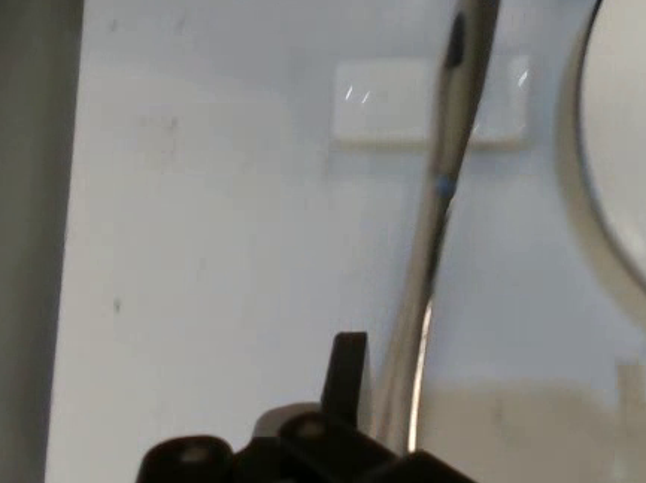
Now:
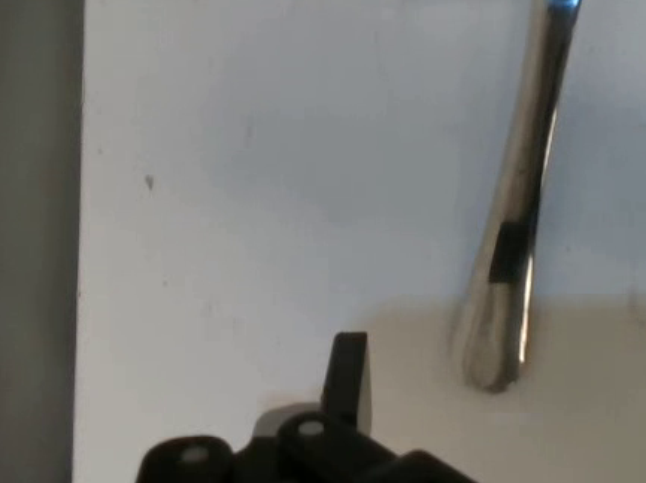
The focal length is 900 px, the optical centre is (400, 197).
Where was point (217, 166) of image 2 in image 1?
[173, 297]
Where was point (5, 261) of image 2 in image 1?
out of view
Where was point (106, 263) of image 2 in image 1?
[78, 374]
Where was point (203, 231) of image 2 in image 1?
[159, 350]
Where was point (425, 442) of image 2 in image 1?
out of view
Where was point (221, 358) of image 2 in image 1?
hidden
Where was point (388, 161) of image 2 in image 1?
[310, 299]
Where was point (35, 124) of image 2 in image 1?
[23, 254]
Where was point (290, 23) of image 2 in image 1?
[237, 187]
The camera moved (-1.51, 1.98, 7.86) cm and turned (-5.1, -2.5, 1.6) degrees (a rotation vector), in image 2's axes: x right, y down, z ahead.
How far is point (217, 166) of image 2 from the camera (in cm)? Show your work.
In image 1: (173, 297)
Lens distortion: small
Without the rotation = (173, 297) rotated by (5.1, 2.5, -1.6) degrees = (217, 222)
Parallax in y = 222 - 166 = 56 px
Pixels from centre = 222 - 197 = 25 px
Depth = (focal length * move down - pixels from centre * move ahead) / parallax = (900 * 1.98 - 25 * 7.86) / 56 = (1782 - 196.5) / 56 = 1585.5 / 56 = 28.3 cm
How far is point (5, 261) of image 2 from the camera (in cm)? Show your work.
In image 1: out of view, so can't triangulate
Depth: about 33.4 cm
